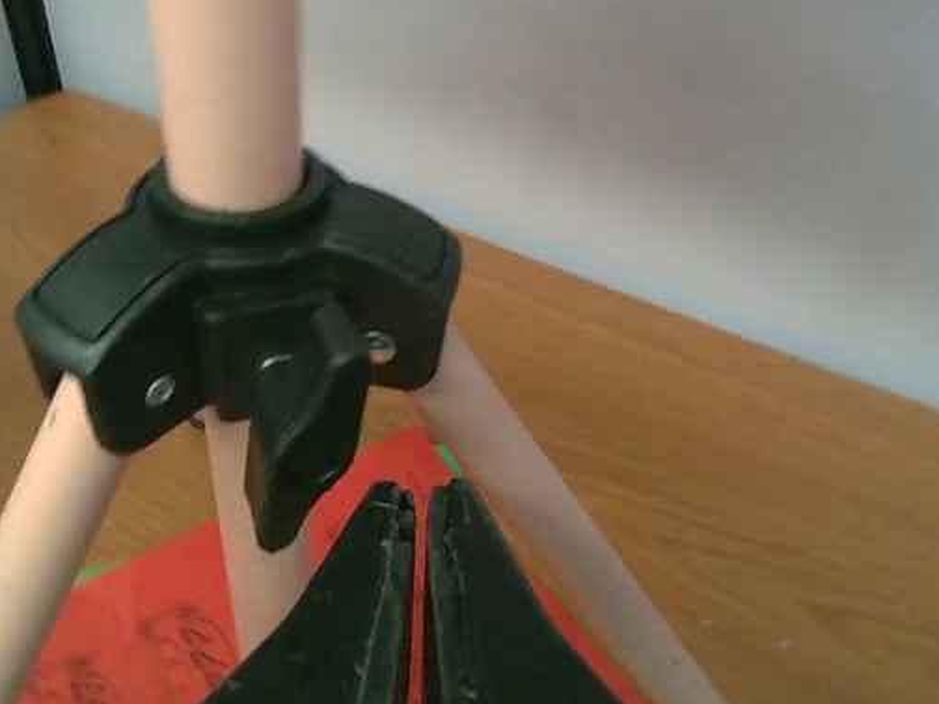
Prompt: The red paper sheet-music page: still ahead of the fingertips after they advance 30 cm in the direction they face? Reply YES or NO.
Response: NO

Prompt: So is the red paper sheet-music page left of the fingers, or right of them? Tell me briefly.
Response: Should be left.

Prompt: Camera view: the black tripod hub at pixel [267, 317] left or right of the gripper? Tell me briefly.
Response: Easy: left.

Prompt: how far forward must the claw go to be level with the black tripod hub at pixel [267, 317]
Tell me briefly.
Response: About 1.2 cm along the axis.

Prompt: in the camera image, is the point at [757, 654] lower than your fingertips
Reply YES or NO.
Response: YES.

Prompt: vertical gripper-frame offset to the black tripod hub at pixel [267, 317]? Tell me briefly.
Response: 2.2 cm up in the tool frame.

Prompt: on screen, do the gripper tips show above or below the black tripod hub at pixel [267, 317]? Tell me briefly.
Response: The gripper tips appear below the black tripod hub at pixel [267, 317] in the photo.

